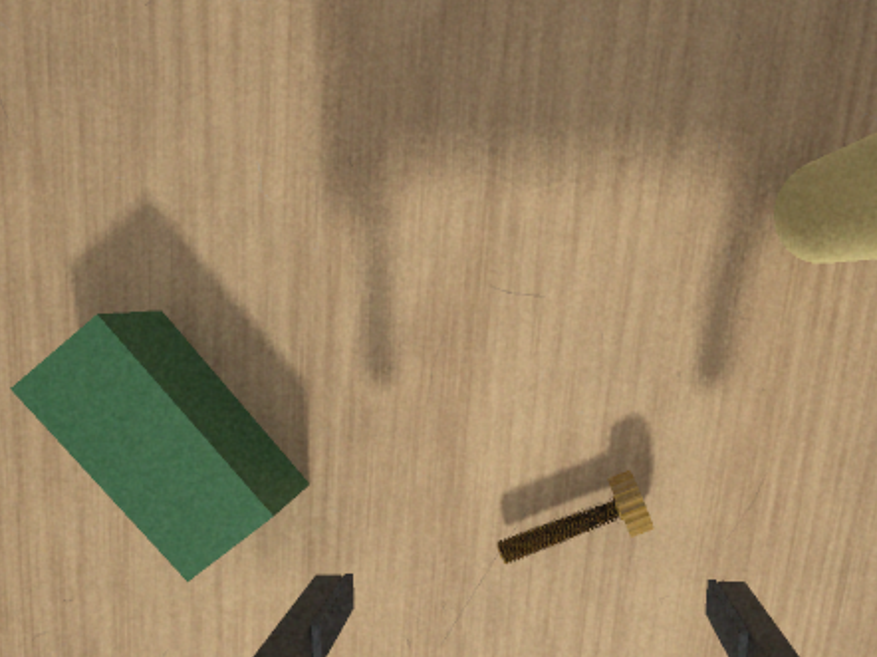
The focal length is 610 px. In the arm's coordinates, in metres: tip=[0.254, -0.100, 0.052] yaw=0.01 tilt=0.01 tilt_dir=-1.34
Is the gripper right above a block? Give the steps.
Block: at (161, 435)
Where the gripper would land: (530, 542)
Gap right in the image ≈ -0.101 m
Gap up in the image ≈ 0.036 m
Image right, in the arm's axes = (cos(yaw), sin(yaw)) = (cos(0.01), sin(0.01)) = (1.000, 0.010)
Image up, in the arm's axes = (-sin(yaw), cos(yaw)) = (-0.010, 1.000)
Move = gap right * image right + gap up * image up = -0.101 * (1.000, 0.010) + 0.036 * (-0.010, 1.000) = (-0.101, 0.035) m
Target = tip + move = (0.254, -0.100) + (-0.101, 0.035) = (0.153, -0.065) m
Distance to move = sqrt((-0.101)^2 + 0.035^2) = 0.107 m
Lined up (within 0.02 m)? 0.107 >= 0.02, so no
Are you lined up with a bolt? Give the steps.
Bolt: at (572, 526)
Where the gripper would land: (530, 542)
Gap right in the image ≈ 0.013 m
Gap up in the image ≈ 0.005 m
Image right, in the arm's axes = (cos(yaw), sin(yaw)) = (cos(0.01), sin(0.01)) = (1.000, 0.010)
Image up, in the arm's axes = (-sin(yaw), cos(yaw)) = (-0.010, 1.000)
Move = gap right * image right + gap up * image up = 0.013 * (1.000, 0.010) + 0.005 * (-0.010, 1.000) = (0.013, 0.005) m
Target = tip + move = (0.254, -0.100) + (0.013, 0.005) = (0.267, -0.095) m
Distance to move = sqrt(0.013^2 + 0.005^2) = 0.014 m
Lined up (within 0.02 m)? 0.014 < 0.02, so yes
